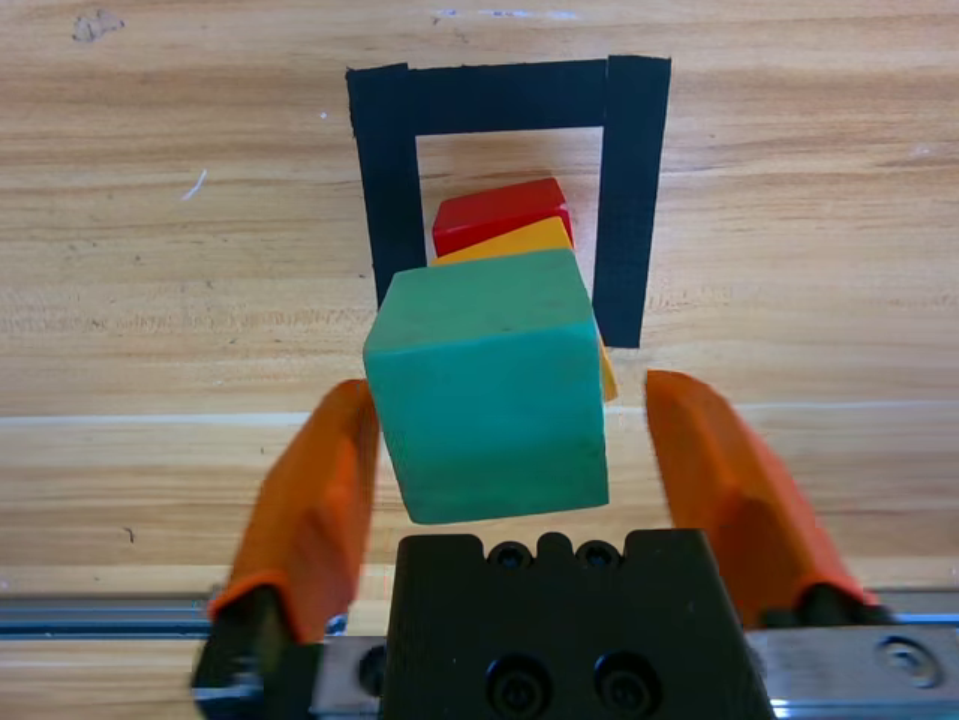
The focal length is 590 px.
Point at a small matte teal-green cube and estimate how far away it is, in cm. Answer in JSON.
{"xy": [489, 384], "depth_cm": 10.9}
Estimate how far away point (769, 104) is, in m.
0.189
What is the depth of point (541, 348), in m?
0.105
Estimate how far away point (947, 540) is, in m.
0.280
